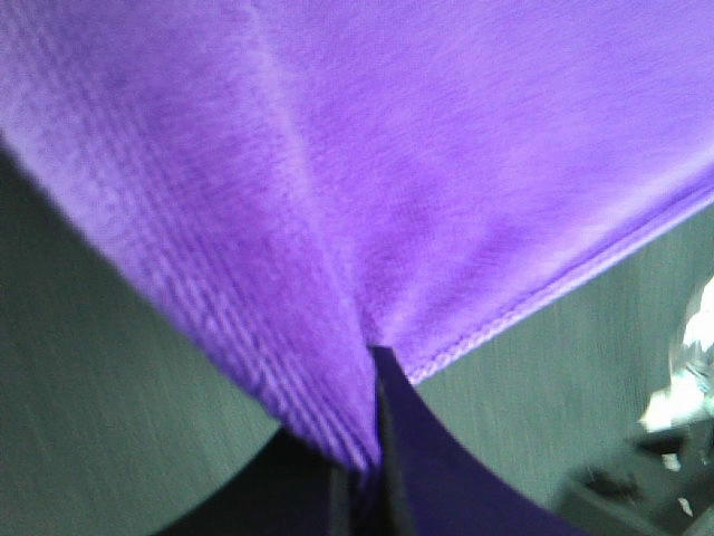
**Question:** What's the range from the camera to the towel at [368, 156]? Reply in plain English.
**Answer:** The camera is 16.2 cm from the towel at [368, 156].

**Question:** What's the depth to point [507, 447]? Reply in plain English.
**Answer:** That's 23.6 cm.

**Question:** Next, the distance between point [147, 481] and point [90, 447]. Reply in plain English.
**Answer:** I'd say 2.2 cm.

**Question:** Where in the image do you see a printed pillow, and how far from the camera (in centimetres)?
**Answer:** I can't see the printed pillow here.

